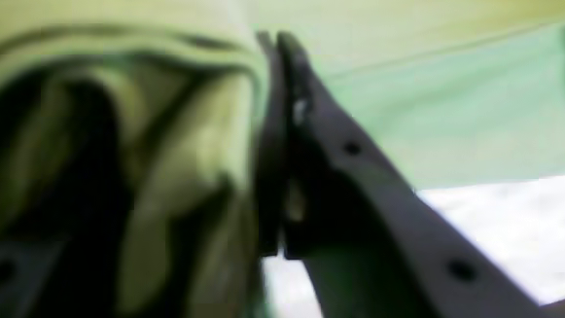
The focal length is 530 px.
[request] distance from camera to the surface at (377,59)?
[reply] The surface at (377,59) sits about 0.188 m away.
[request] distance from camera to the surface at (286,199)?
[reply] The surface at (286,199) sits about 0.098 m away.
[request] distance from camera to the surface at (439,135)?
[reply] The surface at (439,135) sits about 0.213 m away.
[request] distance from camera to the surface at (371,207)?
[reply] The surface at (371,207) sits about 0.074 m away.
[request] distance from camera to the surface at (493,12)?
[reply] The surface at (493,12) sits about 0.210 m away.
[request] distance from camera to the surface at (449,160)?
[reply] The surface at (449,160) sits about 0.220 m away.
